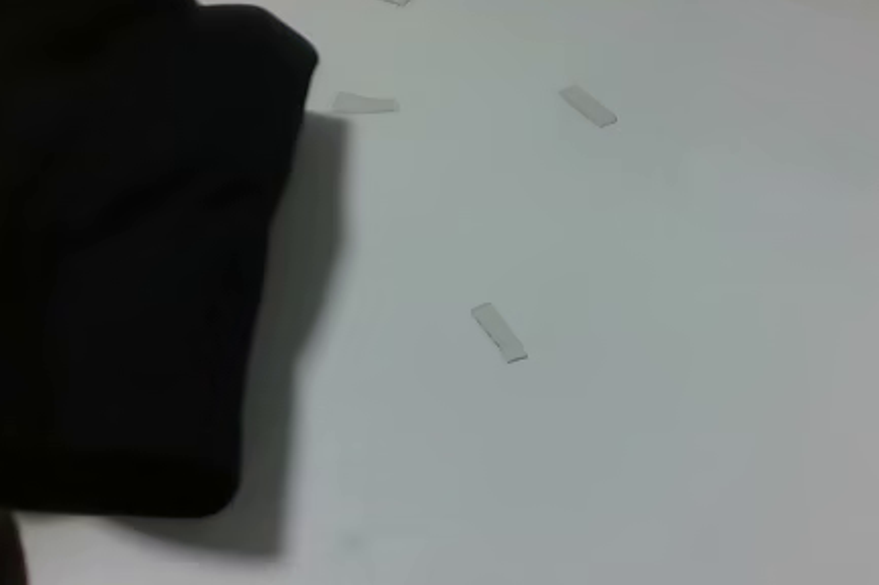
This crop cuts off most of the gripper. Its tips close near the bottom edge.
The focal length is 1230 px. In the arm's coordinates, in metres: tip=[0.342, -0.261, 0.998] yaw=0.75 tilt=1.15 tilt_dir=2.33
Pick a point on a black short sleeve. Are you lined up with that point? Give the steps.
Black short sleeve: pixel (35, 232)
Going straight down, the gripper lands: below the image
Gap right in the image ≈ -0.148 m
Gap up in the image ≈ 0.254 m
Image right, in the arm's axes = (cos(yaw), sin(yaw)) = (cos(0.75), sin(0.75)) = (0.732, 0.682)
Image up, in the arm's axes = (-sin(yaw), cos(yaw)) = (-0.682, 0.732)
Move = gap right × image right + gap up × image up = -0.148 × (0.732, 0.682) + 0.254 × (-0.682, 0.732) = (-0.282, 0.085) m
Target = tip + move = (0.342, -0.261) + (-0.282, 0.085) = (0.060, -0.176) m
Distance to move = √((-0.282)² + 0.085²) = 0.295 m
Lined up (within 0.02 m)? 0.295 ≥ 0.02, so no
